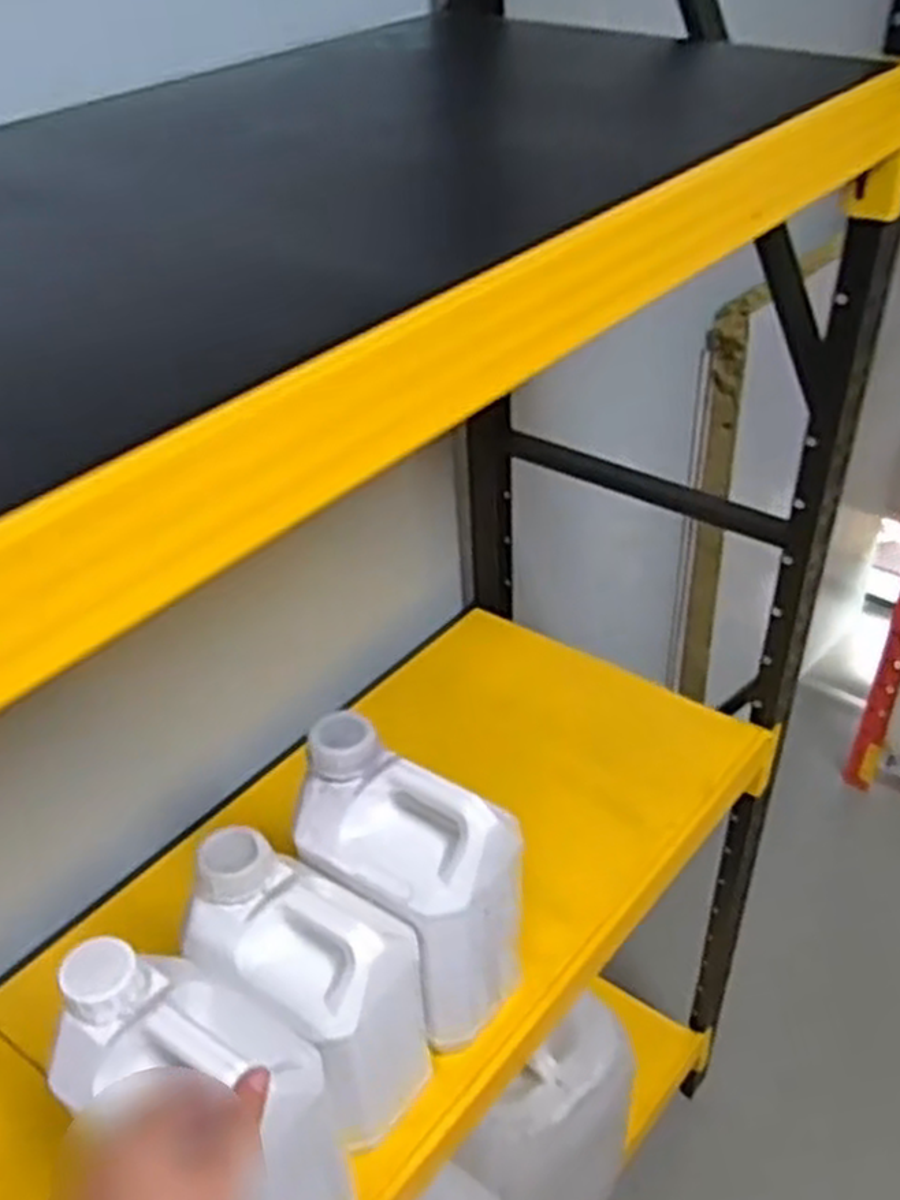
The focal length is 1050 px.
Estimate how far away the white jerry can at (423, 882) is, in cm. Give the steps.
Endpoints: (321, 718), (513, 988)
Actual size ≈ 24.4 cm
Size in the image = √((513 − 321)² + (988 − 718)²) = 331 px
Depth = focal length × actual size / size in the image = 1050 × 24.4 / 331 = 77.4 cm
